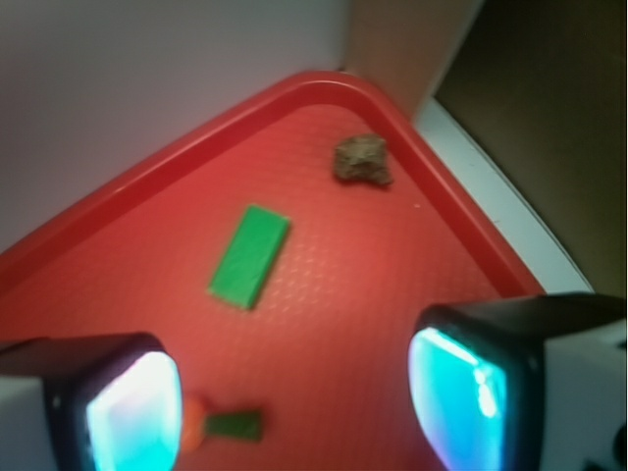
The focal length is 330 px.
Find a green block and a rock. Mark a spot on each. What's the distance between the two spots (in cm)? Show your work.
Green block: pixel (248, 256), depth: about 19.9 cm
Rock: pixel (361, 161), depth: about 19.6 cm
Gap across the image: about 9.0 cm
Depth gap = 19.9 - 19.6 = 0.3 cm
Straight-line distance = sqrt(gap across the image^2 + depth gap^2) = sqrt(9.0^2 + 0.3^2) = 9.0 cm
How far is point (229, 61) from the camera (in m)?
0.19
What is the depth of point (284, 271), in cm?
20.9
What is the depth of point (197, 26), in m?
0.16
